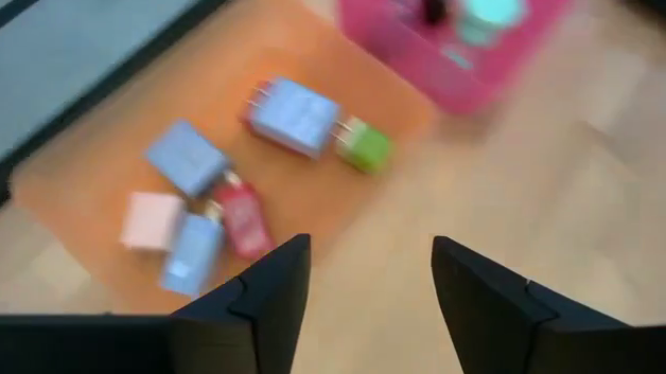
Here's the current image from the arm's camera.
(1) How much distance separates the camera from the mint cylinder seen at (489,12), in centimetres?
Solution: 25.6 cm
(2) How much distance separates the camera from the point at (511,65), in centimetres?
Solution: 35.4 cm
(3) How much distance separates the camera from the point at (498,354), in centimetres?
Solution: 6.8 cm
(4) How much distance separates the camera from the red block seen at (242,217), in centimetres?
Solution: 25.6 cm
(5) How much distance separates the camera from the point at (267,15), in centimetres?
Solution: 36.2 cm
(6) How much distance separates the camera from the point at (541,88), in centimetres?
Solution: 35.8 cm
